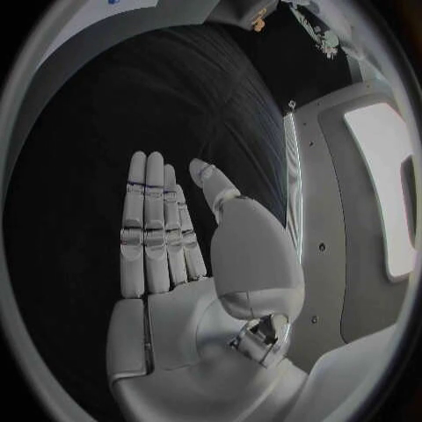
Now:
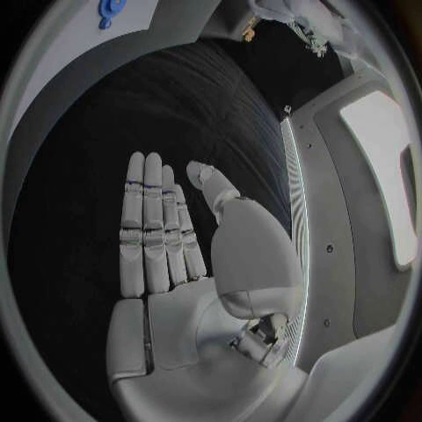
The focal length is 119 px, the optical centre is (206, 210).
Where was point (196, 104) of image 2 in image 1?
[199, 86]
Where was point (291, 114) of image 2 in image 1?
[295, 110]
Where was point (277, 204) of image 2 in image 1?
[273, 196]
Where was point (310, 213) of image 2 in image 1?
[306, 210]
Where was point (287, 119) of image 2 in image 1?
[291, 114]
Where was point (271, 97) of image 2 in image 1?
[276, 90]
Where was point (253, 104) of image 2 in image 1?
[257, 94]
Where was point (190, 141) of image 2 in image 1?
[191, 122]
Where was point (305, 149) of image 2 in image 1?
[306, 146]
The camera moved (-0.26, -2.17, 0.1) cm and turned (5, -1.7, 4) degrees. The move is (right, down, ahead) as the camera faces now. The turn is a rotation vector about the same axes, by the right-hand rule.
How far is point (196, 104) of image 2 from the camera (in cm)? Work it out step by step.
Same point in image 1: (199, 86)
Lens distortion: too large to triangulate
Depth by eye ~ 70.9 cm
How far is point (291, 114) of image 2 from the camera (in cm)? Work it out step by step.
Same point in image 1: (295, 110)
Lens distortion: too large to triangulate
Depth by eye ~ 223.3 cm
